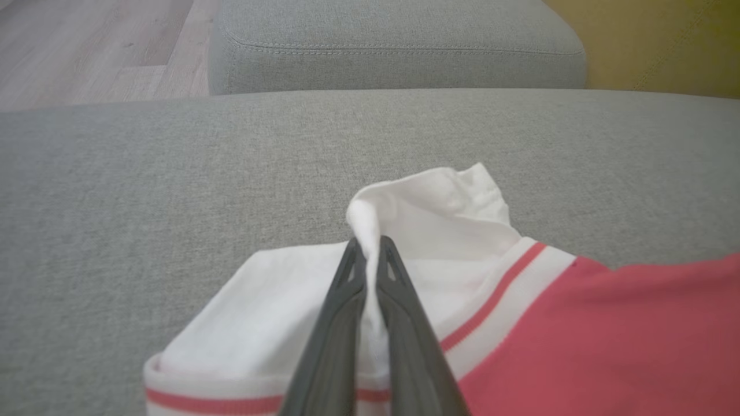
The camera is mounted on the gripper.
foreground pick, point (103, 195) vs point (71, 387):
point (71, 387)
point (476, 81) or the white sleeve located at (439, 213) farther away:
point (476, 81)
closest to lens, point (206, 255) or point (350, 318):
point (350, 318)
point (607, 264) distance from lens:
124 mm
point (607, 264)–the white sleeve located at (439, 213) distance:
81 mm
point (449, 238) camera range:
120 mm
